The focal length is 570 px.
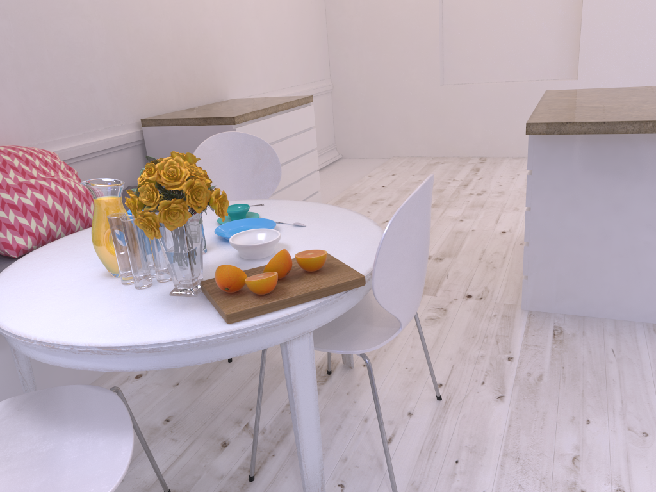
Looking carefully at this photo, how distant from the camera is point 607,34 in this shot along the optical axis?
4858 mm

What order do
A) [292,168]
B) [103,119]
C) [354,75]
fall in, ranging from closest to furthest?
[103,119], [292,168], [354,75]

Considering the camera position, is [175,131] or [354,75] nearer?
[175,131]

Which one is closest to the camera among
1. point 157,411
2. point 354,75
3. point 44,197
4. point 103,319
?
point 103,319

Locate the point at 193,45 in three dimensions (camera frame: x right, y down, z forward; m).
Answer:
(-0.91, -1.36, 3.85)

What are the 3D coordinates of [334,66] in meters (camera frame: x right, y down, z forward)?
(0.07, -1.86, 5.90)

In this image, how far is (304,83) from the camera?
17.8ft

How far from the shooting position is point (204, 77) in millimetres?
3978

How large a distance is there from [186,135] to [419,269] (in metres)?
2.19

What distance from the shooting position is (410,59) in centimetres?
557

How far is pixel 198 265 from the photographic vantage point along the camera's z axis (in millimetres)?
1401

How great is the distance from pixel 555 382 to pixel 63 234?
201 cm

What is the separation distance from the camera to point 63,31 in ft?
9.47

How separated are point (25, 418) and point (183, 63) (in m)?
2.96

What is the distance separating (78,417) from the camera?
4.18ft

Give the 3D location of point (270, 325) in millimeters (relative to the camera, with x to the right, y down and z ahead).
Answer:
(-124, 171, 1226)

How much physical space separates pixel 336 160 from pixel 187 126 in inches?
119

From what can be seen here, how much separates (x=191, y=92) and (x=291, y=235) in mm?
2460

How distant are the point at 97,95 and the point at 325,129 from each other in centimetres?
311

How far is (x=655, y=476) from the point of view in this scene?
5.09ft

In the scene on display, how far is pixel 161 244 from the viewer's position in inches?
53.2

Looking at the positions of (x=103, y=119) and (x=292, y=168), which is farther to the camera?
(x=292, y=168)

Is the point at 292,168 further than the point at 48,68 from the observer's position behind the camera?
Yes
